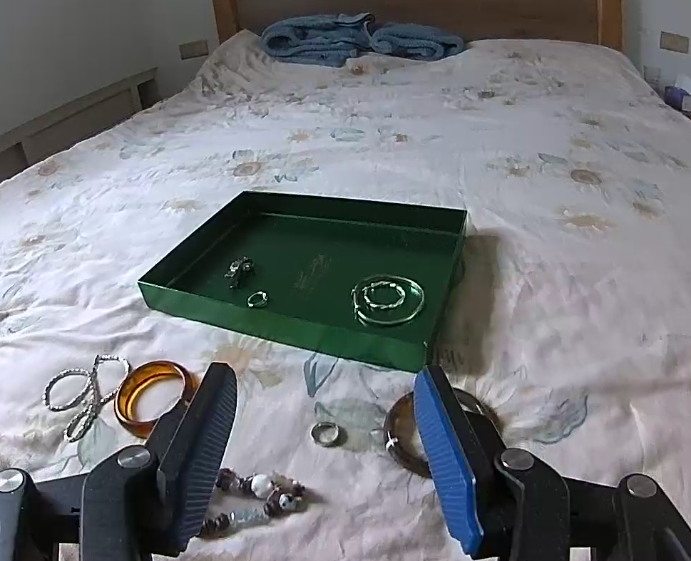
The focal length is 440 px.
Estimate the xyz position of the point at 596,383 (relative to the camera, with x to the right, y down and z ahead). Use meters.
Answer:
(0.196, 0.082, 0.297)

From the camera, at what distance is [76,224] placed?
2.115 feet

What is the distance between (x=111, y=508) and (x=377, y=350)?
0.951 ft

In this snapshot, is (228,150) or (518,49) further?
(518,49)

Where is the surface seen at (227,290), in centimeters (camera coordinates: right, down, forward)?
(-12.4, 1.1, 45.2)

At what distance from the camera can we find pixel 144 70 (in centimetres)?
194.5

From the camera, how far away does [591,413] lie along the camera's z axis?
11.01 inches

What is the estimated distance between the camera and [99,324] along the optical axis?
1.381 feet

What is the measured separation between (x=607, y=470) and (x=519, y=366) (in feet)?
0.37

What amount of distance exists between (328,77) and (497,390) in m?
1.36

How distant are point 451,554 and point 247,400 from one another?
190mm

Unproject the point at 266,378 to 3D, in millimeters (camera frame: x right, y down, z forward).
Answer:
(-64, 80, 347)

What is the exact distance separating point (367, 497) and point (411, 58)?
4.968ft

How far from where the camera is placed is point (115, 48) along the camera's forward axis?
1705mm

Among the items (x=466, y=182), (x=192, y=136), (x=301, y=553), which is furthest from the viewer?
(x=192, y=136)

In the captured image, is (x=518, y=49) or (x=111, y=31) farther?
(x=111, y=31)

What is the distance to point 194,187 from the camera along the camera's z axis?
0.69 metres

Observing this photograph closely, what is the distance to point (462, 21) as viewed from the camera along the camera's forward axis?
155.9 cm

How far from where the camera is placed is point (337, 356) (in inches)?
14.25

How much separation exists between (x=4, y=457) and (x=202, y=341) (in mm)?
225

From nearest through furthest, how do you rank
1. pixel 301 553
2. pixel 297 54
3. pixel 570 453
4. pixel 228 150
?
1. pixel 301 553
2. pixel 570 453
3. pixel 228 150
4. pixel 297 54

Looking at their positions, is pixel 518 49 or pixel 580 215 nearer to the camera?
pixel 580 215

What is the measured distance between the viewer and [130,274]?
49.7cm
